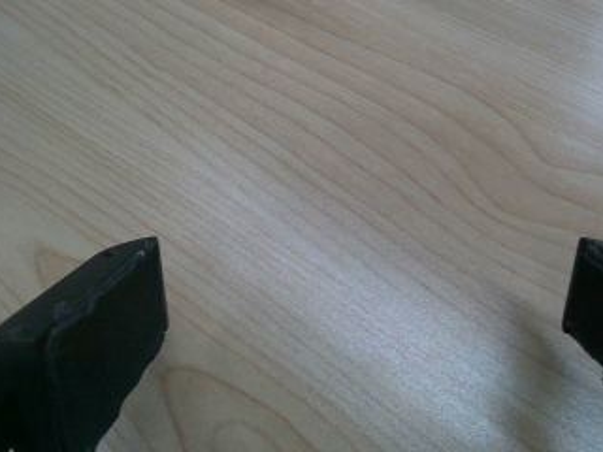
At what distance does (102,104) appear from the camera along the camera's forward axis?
158 millimetres

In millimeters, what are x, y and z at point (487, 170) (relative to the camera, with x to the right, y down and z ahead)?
(60, -18, 128)

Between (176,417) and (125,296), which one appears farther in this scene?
(176,417)

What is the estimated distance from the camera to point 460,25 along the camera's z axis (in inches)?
6.46

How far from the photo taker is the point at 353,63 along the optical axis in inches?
6.22

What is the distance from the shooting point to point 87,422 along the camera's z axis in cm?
6.3

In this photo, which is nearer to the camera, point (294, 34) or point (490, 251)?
point (490, 251)

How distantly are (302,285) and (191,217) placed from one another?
42 millimetres

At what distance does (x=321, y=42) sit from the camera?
166 mm

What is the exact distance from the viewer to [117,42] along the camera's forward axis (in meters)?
0.18

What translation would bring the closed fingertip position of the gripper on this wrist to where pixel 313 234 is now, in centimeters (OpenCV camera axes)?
(-1.2, -0.4, 1.1)

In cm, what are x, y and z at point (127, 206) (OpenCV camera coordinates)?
(-5.5, -0.6, 13.4)

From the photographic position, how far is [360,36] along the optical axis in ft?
0.54

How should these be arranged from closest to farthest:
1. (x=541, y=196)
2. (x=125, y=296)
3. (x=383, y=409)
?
1. (x=125, y=296)
2. (x=383, y=409)
3. (x=541, y=196)

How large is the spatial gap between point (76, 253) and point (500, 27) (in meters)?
0.18

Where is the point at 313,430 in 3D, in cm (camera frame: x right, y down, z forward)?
(0.3, 4.8, 9.7)

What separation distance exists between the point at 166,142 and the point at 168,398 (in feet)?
0.28

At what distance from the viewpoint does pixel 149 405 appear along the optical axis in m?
0.10

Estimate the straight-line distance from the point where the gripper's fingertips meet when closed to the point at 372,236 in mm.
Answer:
11

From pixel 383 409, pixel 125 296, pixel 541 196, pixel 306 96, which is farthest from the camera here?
pixel 306 96

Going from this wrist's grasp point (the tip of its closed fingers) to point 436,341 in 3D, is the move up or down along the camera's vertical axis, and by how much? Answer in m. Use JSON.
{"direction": "down", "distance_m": 0.024}

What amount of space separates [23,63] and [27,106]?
0.03 meters

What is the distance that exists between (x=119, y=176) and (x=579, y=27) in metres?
0.18

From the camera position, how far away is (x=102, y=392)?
0.220ft

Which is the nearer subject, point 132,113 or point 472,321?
point 472,321

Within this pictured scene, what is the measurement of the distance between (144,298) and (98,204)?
0.231 ft

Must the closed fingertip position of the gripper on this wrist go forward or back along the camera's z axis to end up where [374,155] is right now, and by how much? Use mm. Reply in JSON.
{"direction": "forward", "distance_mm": 23}
